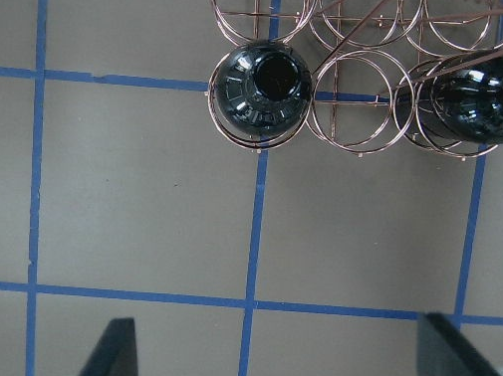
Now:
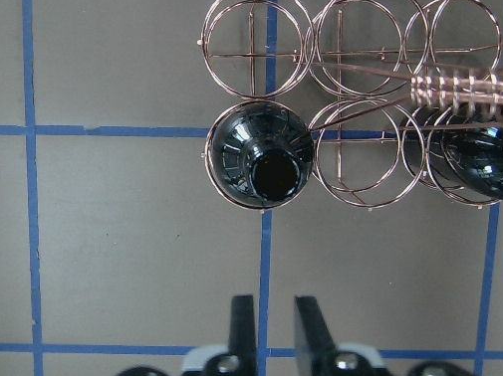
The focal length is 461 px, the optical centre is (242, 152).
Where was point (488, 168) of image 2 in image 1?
[473, 113]
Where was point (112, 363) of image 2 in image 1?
[103, 307]
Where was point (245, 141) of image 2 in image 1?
[246, 69]
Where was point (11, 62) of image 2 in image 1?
[25, 7]
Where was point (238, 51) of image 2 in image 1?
[244, 10]
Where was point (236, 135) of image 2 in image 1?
[239, 67]
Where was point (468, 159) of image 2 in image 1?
[455, 106]
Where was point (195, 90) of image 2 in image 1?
[200, 45]
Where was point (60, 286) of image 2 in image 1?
[58, 229]
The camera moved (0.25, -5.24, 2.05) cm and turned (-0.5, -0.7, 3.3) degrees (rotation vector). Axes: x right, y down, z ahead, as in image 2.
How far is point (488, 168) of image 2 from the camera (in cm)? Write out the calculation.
In image 1: (473, 113)
Lens distortion: small
With the camera's turn undone = (473, 113) rotated by (0.5, 0.7, -3.3) degrees = (478, 95)
Parallax in y = 95 - 168 = -73 px
Pixels from centre = 95 - 152 = -57 px
Depth = (focal length * move down - pixels from centre * move ahead) / parallax = (461 * (-5.24) - (-57) * 2.05) / (-73) = (-2415.64 - (-116.85)) / (-73) = -2298.79 / (-73) = 31.5 cm
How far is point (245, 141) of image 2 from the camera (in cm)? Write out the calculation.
In image 1: (246, 69)
Lens distortion: small
With the camera's turn undone = (246, 69) rotated by (0.5, 0.7, -3.3) degrees = (247, 65)
Parallax in y = 65 - 141 = -76 px
Pixels from centre = 65 - 152 = -87 px
Depth = (focal length * move down - pixels from centre * move ahead) / parallax = (461 * (-5.24) - (-87) * 2.05) / (-76) = (-2415.64 - (-178.35)) / (-76) = -2237.29 / (-76) = 29.4 cm
